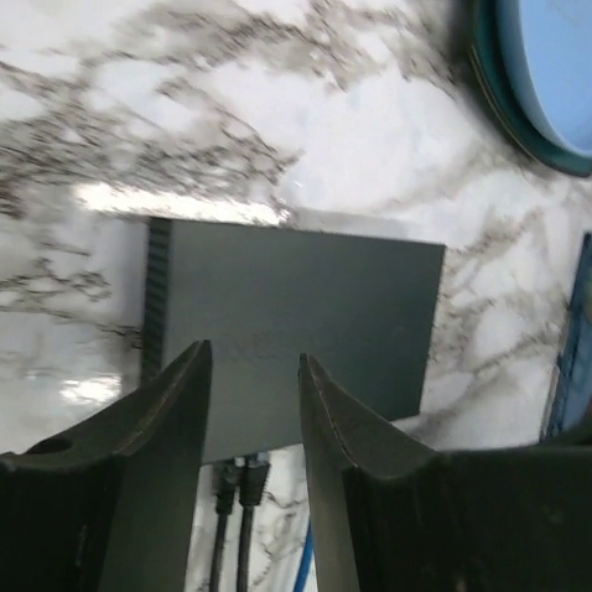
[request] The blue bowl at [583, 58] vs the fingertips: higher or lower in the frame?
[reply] Higher.
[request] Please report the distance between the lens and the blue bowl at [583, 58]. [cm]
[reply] Roughly 32.5 centimeters.
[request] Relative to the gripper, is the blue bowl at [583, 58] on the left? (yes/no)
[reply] No.
